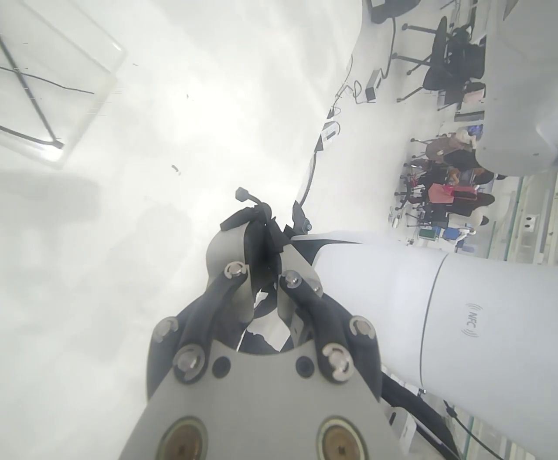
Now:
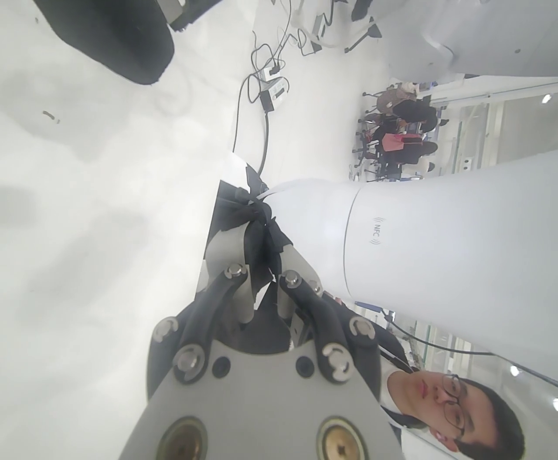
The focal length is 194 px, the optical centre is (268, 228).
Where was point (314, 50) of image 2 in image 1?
[368, 99]
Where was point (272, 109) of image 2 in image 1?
[321, 149]
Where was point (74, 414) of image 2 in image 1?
[120, 456]
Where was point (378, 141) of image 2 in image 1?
[424, 188]
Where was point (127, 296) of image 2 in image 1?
hidden
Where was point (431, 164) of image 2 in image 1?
[485, 217]
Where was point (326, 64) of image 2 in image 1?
[377, 111]
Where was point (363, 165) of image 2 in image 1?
[405, 208]
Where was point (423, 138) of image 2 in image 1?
[475, 190]
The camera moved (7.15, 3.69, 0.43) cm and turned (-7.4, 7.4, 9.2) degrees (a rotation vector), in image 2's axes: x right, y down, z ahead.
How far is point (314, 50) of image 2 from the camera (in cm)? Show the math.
Same point in image 1: (368, 99)
Lens distortion: small
With the camera's turn undone = (368, 99) rotated by (7.4, -7.4, -9.2) degrees = (322, 54)
Parallax in x = 322 − 314 = 8 px, too small to triangulate
Estimated depth ≈ 186.2 cm
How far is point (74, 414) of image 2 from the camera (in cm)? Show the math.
Same point in image 1: (120, 456)
Lens distortion: small
With the camera's turn undone = (120, 456) rotated by (7.4, -7.4, -9.2) degrees = (138, 441)
Parallax in x = 138 − 74 = 64 px
Pixels from centre = 138 − 268 = -130 px
Depth = (focal length × move right − pixels from centre × move ahead) / parallax = (194 × 7.15 − (-130) × 0.43) / 64 = (1387.1 − (-55.9)) / 64 = 1443 / 64 = 22.5 cm
